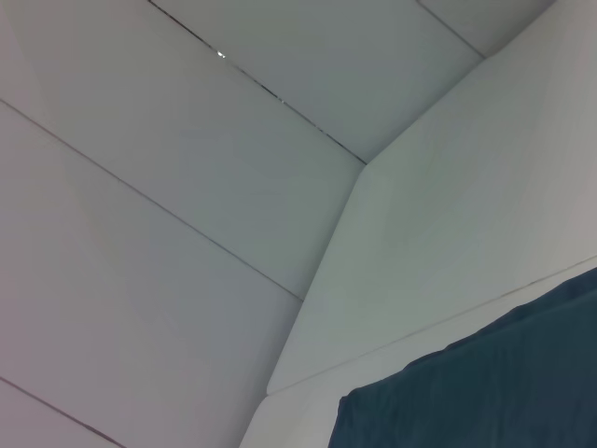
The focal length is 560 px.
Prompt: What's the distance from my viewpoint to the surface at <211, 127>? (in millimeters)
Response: 1196

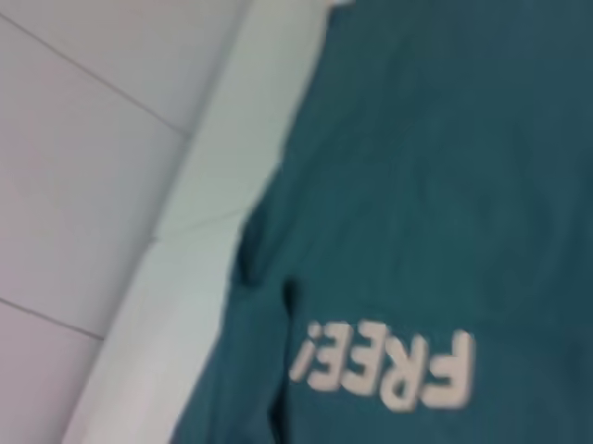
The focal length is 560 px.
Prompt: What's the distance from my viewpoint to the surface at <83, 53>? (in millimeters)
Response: 955

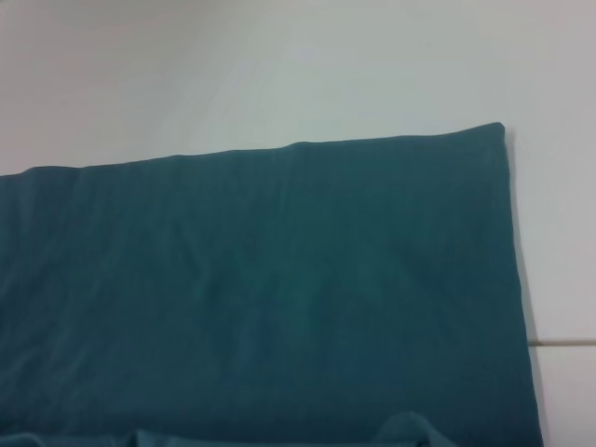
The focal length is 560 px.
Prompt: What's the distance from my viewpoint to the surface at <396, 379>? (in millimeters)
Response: 310

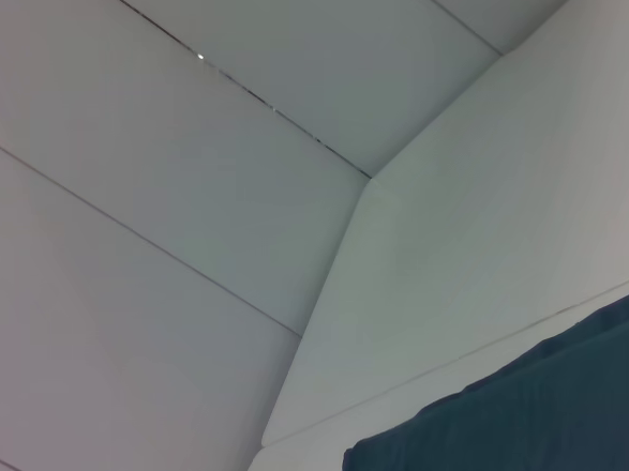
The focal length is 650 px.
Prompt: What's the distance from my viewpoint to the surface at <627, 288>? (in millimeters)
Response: 461

